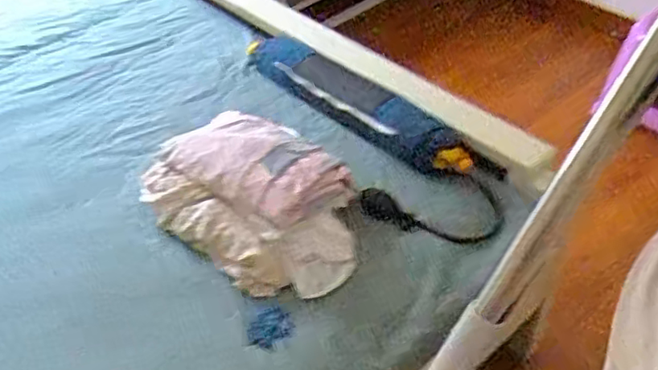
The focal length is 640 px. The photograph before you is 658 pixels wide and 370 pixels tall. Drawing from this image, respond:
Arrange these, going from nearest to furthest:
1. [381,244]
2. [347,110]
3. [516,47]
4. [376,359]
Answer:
[376,359], [381,244], [347,110], [516,47]

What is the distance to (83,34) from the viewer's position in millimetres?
1381

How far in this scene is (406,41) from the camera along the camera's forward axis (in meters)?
2.54

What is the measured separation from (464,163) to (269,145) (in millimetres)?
312

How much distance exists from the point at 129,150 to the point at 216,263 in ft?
1.11

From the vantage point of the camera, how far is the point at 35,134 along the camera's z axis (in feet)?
3.87

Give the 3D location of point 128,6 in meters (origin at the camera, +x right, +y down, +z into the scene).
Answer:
(-0.461, -0.409, 1.464)

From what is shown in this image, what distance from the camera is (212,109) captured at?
48.21 inches

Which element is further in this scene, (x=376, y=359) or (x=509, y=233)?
(x=509, y=233)

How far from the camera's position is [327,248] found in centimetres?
91.5

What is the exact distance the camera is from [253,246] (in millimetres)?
901

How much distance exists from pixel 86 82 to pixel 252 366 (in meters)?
0.74

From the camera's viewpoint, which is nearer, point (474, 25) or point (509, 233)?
point (509, 233)

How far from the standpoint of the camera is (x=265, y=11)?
1.42m

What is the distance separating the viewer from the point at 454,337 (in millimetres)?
477

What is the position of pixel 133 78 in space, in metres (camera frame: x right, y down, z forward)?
(-0.399, -0.218, 1.304)

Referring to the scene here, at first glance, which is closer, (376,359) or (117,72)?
(376,359)

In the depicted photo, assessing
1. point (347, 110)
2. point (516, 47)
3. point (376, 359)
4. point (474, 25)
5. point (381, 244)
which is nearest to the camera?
point (376, 359)

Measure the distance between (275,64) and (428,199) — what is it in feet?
1.44

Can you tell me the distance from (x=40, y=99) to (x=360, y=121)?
2.098 feet

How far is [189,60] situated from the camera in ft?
4.31

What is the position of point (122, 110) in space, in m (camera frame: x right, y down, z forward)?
(-0.394, -0.142, 1.218)

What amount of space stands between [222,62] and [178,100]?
0.386 ft
